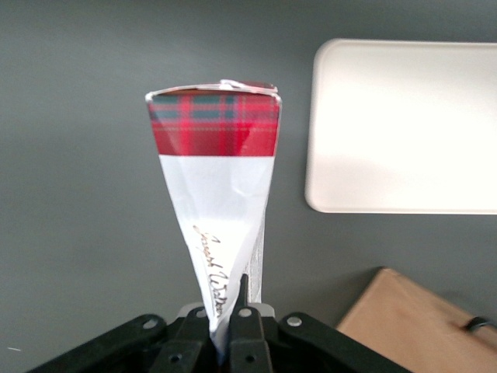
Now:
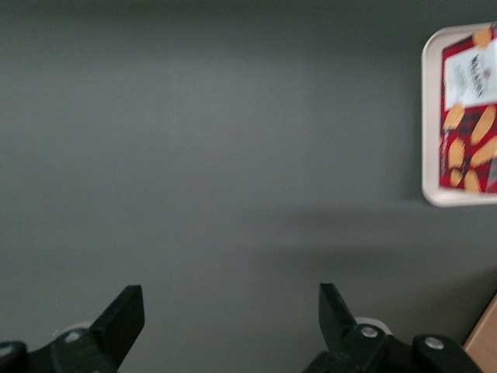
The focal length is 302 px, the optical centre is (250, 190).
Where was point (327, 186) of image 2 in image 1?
hidden
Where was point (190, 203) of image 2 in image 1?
[83, 188]
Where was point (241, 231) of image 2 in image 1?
[135, 219]
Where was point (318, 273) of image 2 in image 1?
hidden
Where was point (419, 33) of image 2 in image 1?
[319, 39]
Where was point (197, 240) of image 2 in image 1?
[91, 225]
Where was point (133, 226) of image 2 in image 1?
[23, 207]
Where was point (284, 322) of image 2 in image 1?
[177, 304]
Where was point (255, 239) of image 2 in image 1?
[148, 228]
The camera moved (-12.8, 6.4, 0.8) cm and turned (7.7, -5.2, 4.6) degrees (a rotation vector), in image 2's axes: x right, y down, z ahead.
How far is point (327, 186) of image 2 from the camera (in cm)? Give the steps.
In image 1: hidden, so can't triangulate
Estimated depth ~ 49.2 cm
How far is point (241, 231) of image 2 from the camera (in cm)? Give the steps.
In image 1: (135, 219)
Lens distortion: small
Without the rotation = (135, 219) rotated by (-7.7, 5.2, -4.6) degrees = (167, 267)
Shift in x = 167 - 241 = -74 px
Pixels from centre = 167 - 250 = -83 px
Depth = (focal length * move right - pixels from centre * move ahead) / shift = (302 * (-12.8) - (-83) * 0.8) / (-74) = (-3865.6 - (-66.4)) / (-74) = -3799.2 / (-74) = 51.3 cm
